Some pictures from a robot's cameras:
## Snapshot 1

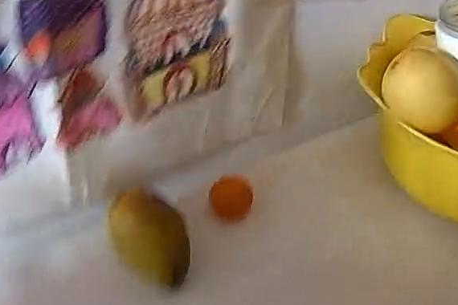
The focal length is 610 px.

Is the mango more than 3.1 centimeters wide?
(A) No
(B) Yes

(B) Yes

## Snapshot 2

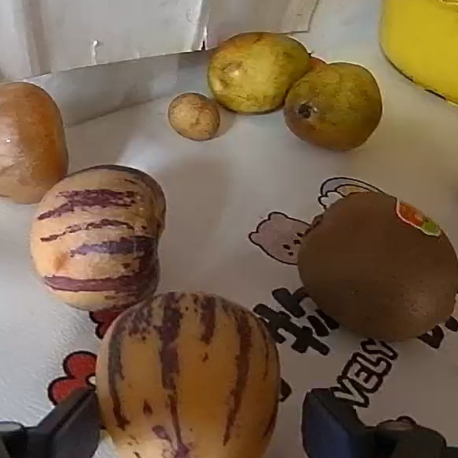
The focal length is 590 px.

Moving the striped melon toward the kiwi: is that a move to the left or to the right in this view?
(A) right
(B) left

(A) right

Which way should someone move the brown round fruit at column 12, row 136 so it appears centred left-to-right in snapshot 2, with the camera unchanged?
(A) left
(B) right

(B) right

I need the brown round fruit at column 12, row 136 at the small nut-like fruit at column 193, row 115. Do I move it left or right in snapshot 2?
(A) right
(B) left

(A) right

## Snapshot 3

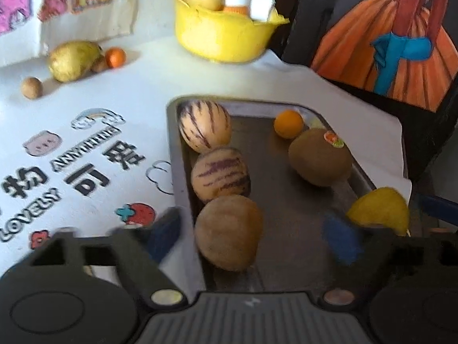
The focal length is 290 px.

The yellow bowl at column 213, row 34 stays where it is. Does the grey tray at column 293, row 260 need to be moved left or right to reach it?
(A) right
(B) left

(B) left

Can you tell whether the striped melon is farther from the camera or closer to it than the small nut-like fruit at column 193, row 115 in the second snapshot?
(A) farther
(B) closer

(B) closer

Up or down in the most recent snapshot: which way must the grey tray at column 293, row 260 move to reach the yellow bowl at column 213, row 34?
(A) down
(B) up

(B) up

